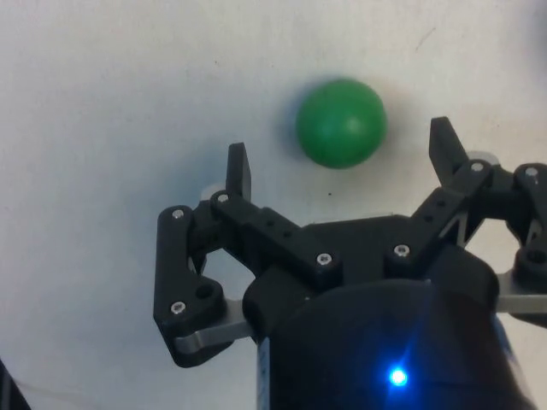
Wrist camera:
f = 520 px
1. How far off is point x=179, y=210 from whoever took this picture, in centimeters?
18.0 cm
2. Can you see whether point x=231, y=19 or point x=57, y=142 is farther from the camera?
Point x=57, y=142
3. Can you tell me whether point x=177, y=45 or point x=173, y=165 is closer to the camera?
Point x=177, y=45
4. What's the range from the camera to point x=15, y=300, in centimeters?
37.8 cm
5. Estimate the real-world distance between point x=57, y=142 and point x=179, y=210. Give it in centimeters.
14.6 cm
6. Please report the distance between the lens and point x=60, y=108. Give it in centimeters.
27.7 cm
